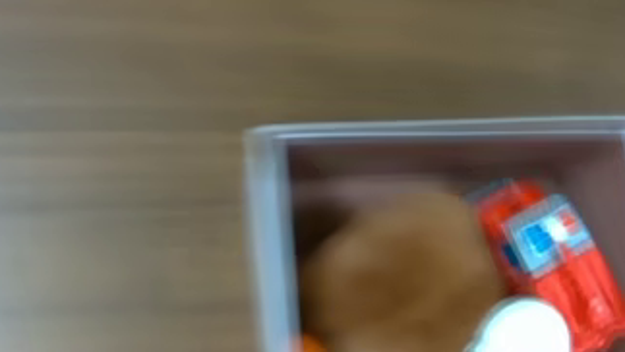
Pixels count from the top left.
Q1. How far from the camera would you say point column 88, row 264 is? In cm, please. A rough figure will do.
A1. Roughly 34 cm from the viewpoint.

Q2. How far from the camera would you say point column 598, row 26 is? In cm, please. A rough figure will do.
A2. Roughly 43 cm from the viewpoint.

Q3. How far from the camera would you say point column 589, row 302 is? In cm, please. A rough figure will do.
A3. Roughly 29 cm from the viewpoint.

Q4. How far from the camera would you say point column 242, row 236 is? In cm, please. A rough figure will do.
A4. Roughly 36 cm from the viewpoint.

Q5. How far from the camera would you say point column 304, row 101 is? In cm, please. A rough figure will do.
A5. Roughly 38 cm from the viewpoint.

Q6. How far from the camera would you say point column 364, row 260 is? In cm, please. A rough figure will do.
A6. Roughly 29 cm from the viewpoint.

